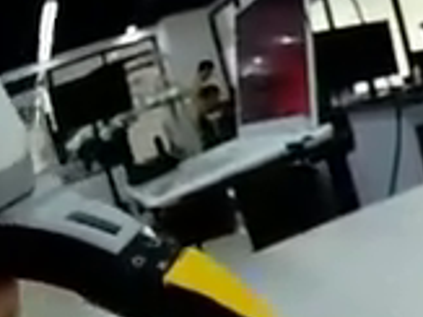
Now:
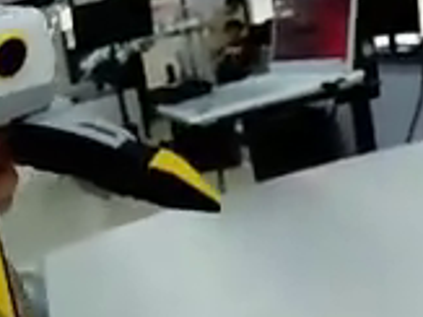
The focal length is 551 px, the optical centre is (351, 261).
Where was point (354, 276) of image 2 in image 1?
out of view
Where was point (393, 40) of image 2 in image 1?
[372, 85]
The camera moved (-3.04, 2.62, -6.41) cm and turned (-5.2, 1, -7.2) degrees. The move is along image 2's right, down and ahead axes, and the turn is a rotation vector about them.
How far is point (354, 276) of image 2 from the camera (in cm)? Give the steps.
Match in image 1: out of view, so can't triangulate
Depth ≈ 42.7 cm
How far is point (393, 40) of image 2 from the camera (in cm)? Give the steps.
Match in image 1: (372, 85)
Lens distortion: too large to triangulate
Depth ≈ 254.0 cm
